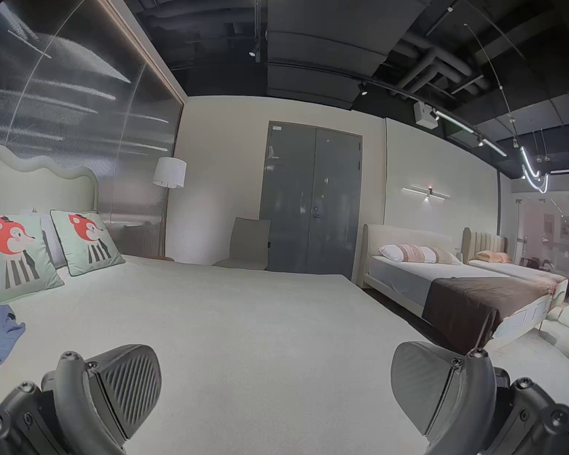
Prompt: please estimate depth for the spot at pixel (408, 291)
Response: Close to 177 cm.

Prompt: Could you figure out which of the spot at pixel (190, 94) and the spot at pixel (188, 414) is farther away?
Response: My answer is the spot at pixel (190, 94).

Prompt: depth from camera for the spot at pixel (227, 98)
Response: 279 cm, roughly.

